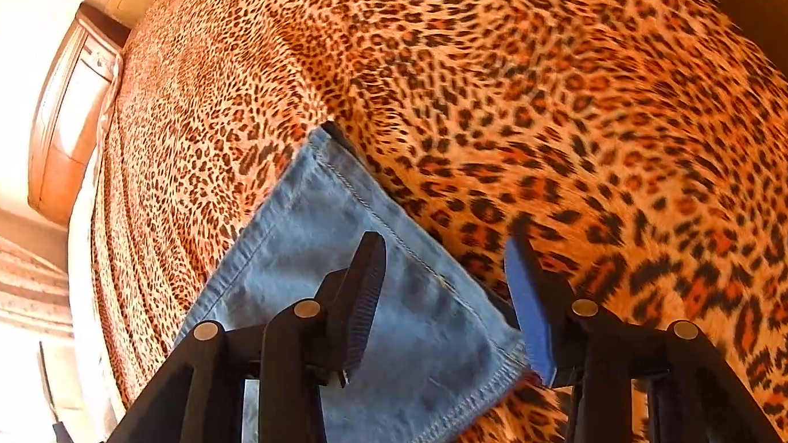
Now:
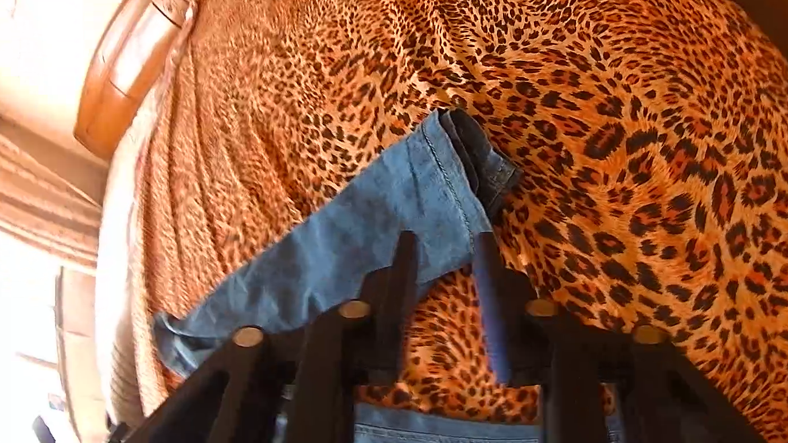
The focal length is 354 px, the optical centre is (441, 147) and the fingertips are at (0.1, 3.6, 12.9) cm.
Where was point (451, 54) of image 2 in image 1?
[376, 156]
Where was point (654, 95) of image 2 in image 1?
[664, 204]
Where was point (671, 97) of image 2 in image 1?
[687, 204]
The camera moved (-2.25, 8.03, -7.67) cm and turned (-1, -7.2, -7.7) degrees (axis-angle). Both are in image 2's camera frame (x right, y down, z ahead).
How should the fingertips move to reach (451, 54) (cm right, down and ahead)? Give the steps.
Match in image 1: (376, 156)
Lens distortion: small
Without the rotation = (376, 156) rotated by (1, 7.2, 7.7) degrees = (421, 144)
Shift in y = 144 - 54 = 90 px
Pixels from centre = 144 - 147 = -3 px
Depth = (focal length * move down - pixels from centre * move ahead) / shift = (354 * 8.03 - (-3) * (-7.67)) / 90 = (2842.62 - 23.01) / 90 = 2819.61 / 90 = 31.3 cm
Right of the camera ~ 0.9 cm
Down from the camera ~ -8.5 cm
Offset = (right, down, depth) - fingertips = (0.9, -8.5, 31.3) - (0.1, 3.6, 12.9) = (0.8, -12.1, 18.4) cm
Between the fingers? no
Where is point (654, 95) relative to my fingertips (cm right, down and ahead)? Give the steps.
Match in image 1: (664, 204)
Lens distortion: too large to triangulate
Estimated depth ~ 21.6 cm
Right of the camera ~ 15.1 cm
Down from the camera ~ -3.7 cm
Offset = (right, down, depth) - fingertips = (15.1, -3.7, 21.6) - (0.1, 3.6, 12.9) = (15.0, -7.3, 8.7) cm
Between the fingers? no
